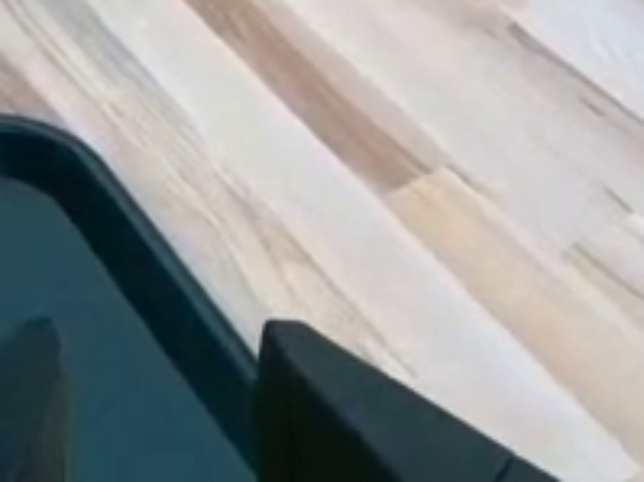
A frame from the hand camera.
Tell me the distance between the camera and pixel (101,425). [cm] A rough figure will do.

40

Estimate depth: pixel (415,441). [cm] A rough figure will do.

8

Could you tell me how far apart pixel (415,441) and pixel (101,425) really are in cm? A rough figure will do.

33

Calculate the distance from pixel (69,95) to pixel (156,4). [cm] A rough figure will do.

8

How far away does pixel (522,186) sit from the point where this was shot in cm? A rough figure will do.

50

Please report how much more distance separates the camera from pixel (156,4) than from pixel (389,350). [cm] A rough figure will do.

12

